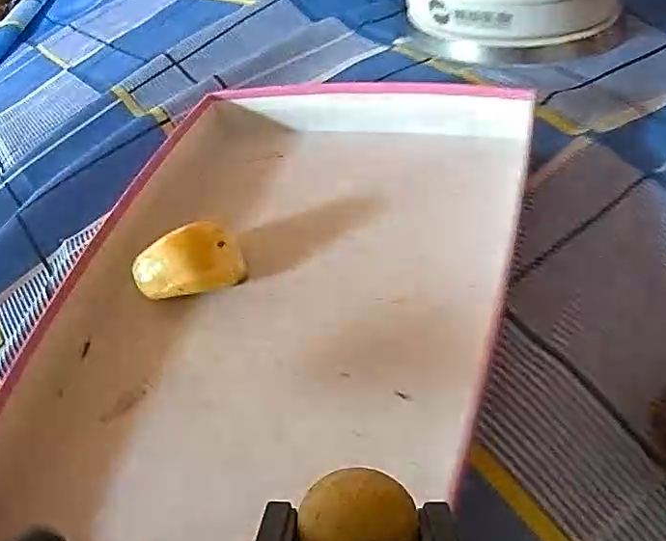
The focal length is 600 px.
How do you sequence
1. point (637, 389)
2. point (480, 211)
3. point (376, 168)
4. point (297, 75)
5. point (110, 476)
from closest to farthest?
1. point (637, 389)
2. point (110, 476)
3. point (480, 211)
4. point (376, 168)
5. point (297, 75)

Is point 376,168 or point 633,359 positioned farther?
point 376,168

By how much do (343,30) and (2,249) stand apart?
27.9 cm

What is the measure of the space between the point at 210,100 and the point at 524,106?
179 millimetres

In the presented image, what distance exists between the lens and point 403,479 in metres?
0.18

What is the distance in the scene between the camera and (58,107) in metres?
0.49

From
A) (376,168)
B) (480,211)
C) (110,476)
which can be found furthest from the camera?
(376,168)

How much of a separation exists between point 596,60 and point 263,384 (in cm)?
28.5

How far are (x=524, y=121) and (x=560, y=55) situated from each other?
10.6cm

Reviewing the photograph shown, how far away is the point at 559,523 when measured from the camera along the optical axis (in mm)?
165

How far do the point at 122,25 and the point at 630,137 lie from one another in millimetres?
550

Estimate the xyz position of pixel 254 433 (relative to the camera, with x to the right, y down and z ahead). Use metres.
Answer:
(-0.029, 0.059, 0.211)

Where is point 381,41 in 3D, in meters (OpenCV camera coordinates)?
(0.033, -0.163, 0.397)

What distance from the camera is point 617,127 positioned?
27.9 cm

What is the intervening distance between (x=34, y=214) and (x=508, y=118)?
274 millimetres

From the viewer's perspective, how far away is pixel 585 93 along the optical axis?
0.31 m

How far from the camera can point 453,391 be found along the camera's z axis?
0.666ft

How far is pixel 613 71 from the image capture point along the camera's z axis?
1.059ft

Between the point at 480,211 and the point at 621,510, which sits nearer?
the point at 621,510

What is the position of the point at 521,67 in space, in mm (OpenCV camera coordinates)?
(114, -129, 341)

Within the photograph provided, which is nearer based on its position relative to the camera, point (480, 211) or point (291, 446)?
point (291, 446)

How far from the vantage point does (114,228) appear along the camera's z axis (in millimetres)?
281

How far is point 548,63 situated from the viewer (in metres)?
0.34
